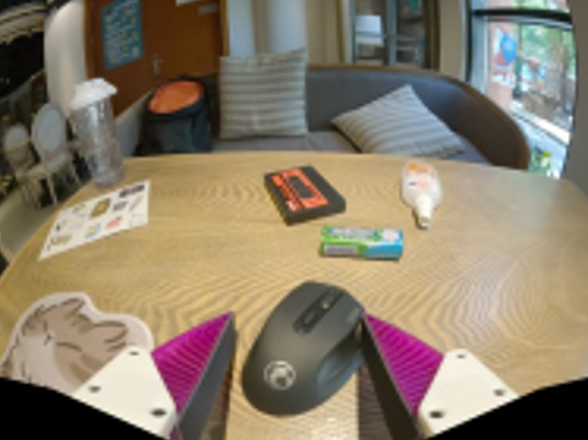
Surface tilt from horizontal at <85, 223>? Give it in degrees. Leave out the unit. 0
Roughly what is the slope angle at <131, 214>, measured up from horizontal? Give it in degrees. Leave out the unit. 0
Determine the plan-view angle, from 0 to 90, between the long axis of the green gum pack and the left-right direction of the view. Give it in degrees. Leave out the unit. 10
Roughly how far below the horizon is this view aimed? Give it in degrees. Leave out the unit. 35
